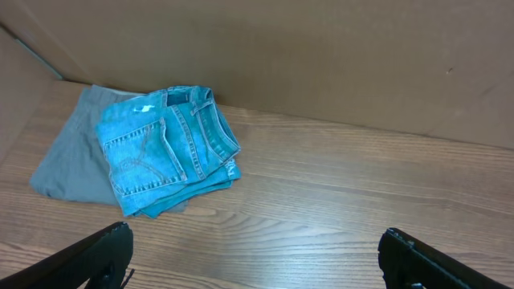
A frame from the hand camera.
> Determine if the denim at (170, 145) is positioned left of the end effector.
Yes.
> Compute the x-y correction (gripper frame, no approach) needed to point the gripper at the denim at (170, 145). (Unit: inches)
Shift 6.5 inches to the left and 5.7 inches down.
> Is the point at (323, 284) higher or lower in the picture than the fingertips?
The point at (323, 284) is lower in the picture.
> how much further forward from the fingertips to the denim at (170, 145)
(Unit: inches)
14.5 inches in the pointing direction.
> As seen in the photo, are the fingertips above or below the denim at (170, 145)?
In the photo, the fingertips are below the denim at (170, 145).
